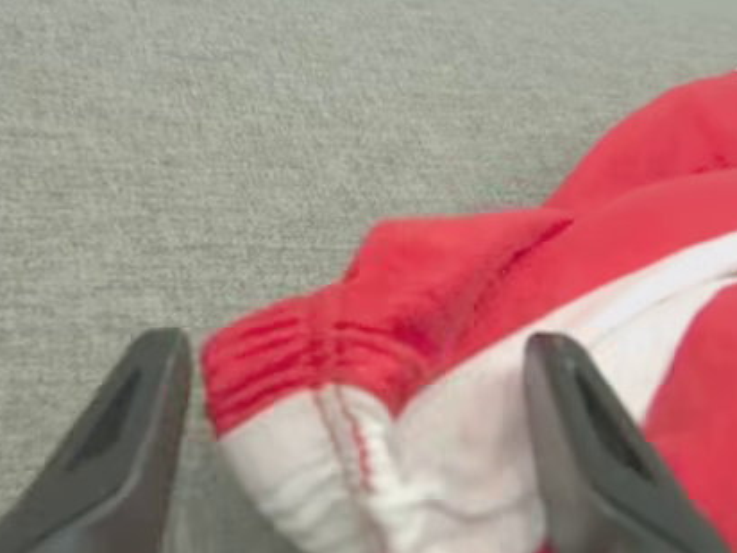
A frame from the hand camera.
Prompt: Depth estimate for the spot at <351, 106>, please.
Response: 19.3 cm

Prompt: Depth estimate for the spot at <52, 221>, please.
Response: 14.3 cm

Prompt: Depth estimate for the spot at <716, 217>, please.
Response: 13.2 cm

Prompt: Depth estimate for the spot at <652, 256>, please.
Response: 12.4 cm

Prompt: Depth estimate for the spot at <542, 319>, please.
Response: 11.6 cm

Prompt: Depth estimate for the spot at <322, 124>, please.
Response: 18.5 cm

